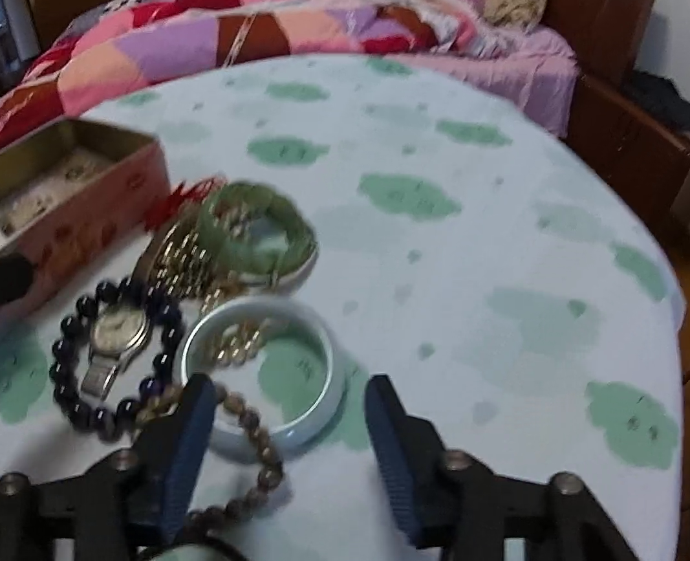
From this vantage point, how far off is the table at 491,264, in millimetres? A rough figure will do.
222
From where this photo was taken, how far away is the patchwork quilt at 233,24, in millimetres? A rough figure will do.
800
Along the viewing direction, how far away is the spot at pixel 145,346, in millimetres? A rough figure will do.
177
